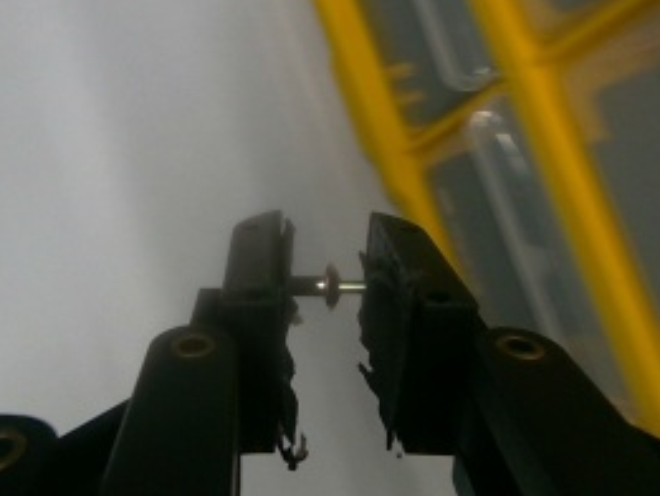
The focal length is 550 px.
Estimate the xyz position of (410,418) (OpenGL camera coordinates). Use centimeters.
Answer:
(1.2, -2.5, -8.4)

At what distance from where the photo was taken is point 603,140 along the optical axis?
174 millimetres

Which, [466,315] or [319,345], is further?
[319,345]

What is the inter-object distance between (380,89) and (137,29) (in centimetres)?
12.6

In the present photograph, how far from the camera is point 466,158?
23.8 centimetres

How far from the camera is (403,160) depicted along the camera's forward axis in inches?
10.66

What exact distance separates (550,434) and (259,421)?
0.039 meters

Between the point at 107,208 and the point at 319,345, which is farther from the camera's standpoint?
the point at 319,345

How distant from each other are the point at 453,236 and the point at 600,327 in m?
0.087

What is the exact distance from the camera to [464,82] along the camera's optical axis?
200mm

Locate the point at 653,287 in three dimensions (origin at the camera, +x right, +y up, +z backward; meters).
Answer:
(0.096, -0.012, -0.176)

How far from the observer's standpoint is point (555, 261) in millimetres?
194

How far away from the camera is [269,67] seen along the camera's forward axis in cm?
28.3

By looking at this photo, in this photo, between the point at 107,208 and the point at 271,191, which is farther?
the point at 271,191

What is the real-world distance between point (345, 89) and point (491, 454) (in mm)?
238

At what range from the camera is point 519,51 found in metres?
0.182

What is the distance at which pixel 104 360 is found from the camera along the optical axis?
0.243 m
